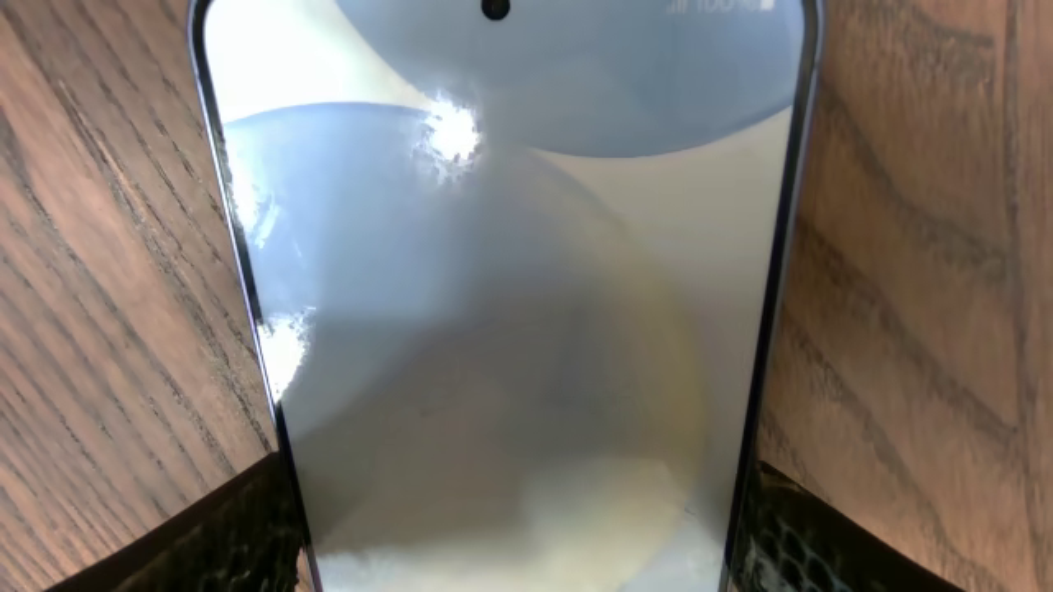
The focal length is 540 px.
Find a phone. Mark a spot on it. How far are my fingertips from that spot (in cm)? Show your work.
Where the fingertips would meet: pixel (522, 486), depth ≈ 9.5 cm
Phone: pixel (512, 296), depth ≈ 7.1 cm
Ahead = object depth - fingertip depth = 7.1 - 9.5 = -2.4 cm
Right of the fingertips ≈ -0.1 cm
Down from the fingertips ≈ -3.4 cm
Straight-line distance = sqrt(ahead^2 + right^2 + down^2) = sqrt((-2.4)^2 + (-0.1)^2 + (-3.4)^2) = 4.2 cm
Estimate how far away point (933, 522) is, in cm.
10.1
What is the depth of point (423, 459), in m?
0.08
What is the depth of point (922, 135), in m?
0.08
